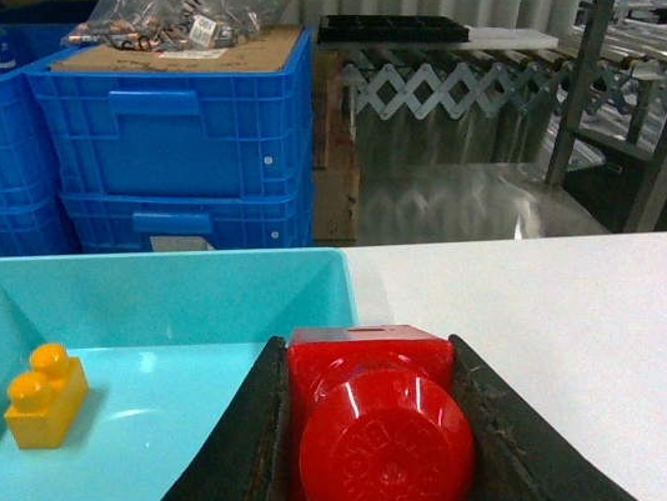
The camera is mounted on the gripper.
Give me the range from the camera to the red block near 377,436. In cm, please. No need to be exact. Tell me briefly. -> From the viewpoint of this photo, the red block near 377,436 is 7 centimeters away.
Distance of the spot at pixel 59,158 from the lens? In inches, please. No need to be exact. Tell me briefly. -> Along the camera's viewing axis, the spot at pixel 59,158 is 25 inches out.
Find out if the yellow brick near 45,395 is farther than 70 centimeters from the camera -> No
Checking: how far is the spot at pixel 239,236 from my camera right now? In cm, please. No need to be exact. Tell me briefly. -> The spot at pixel 239,236 sits 67 centimeters from the camera.
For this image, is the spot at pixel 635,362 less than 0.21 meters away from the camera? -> No
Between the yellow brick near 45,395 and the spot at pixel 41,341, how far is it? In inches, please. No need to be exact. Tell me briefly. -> Straight-line distance, the spot at pixel 41,341 to the yellow brick near 45,395: 5 inches.
